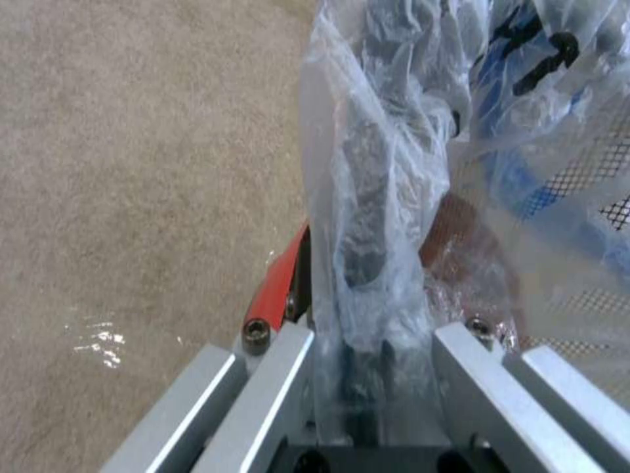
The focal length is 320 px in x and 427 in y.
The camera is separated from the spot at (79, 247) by 367 millimetres.
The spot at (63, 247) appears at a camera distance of 361 millimetres.
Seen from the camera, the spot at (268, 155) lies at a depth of 537 millimetres.
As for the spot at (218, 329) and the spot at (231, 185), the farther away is the spot at (231, 185).
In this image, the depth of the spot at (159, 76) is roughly 511 millimetres.
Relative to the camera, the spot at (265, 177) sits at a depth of 516 millimetres.
